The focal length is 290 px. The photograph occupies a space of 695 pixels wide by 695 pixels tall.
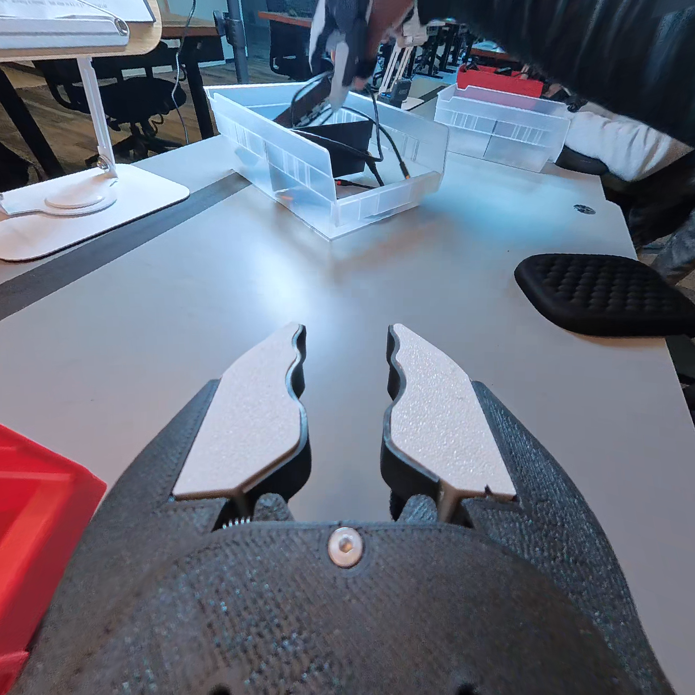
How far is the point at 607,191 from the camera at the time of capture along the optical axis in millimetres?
767

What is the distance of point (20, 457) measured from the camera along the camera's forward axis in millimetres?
120

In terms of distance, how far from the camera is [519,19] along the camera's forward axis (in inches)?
11.41

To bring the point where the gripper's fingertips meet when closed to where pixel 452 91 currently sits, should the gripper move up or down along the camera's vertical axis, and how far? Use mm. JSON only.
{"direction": "up", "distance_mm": 660}

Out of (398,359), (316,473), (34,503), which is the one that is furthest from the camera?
(316,473)

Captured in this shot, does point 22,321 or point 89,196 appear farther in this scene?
point 89,196

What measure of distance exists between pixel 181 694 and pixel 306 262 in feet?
1.11

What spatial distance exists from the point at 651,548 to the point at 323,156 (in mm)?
399

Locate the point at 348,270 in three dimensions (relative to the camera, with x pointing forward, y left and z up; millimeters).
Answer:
(337, -1, 89)

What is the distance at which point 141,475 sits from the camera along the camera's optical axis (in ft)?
0.21

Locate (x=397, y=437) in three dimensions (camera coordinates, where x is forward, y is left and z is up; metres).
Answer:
(0.074, -0.013, -0.023)

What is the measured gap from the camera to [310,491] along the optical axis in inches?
7.27

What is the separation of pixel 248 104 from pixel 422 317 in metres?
0.45

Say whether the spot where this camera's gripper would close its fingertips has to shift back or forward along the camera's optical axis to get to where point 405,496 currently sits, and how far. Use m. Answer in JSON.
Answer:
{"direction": "back", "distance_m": 0.069}

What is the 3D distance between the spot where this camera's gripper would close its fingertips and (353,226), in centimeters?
28.6

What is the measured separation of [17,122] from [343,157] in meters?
1.82

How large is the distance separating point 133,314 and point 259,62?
6640 millimetres

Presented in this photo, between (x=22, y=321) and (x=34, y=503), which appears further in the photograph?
(x=22, y=321)

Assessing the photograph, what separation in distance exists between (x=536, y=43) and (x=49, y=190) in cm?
59.2

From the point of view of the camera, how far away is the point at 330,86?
403 millimetres

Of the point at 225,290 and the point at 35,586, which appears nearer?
the point at 35,586

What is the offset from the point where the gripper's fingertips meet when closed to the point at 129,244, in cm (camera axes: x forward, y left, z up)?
(18.6, 24.7, 10.8)

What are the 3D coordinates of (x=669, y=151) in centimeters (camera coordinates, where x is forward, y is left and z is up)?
(63.6, -70.2, 42.8)

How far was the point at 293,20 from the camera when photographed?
94.88 inches

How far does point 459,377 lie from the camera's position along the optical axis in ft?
0.31

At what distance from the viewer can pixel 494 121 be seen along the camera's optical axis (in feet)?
2.09

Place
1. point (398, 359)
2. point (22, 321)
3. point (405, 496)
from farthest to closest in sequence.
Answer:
1. point (22, 321)
2. point (398, 359)
3. point (405, 496)
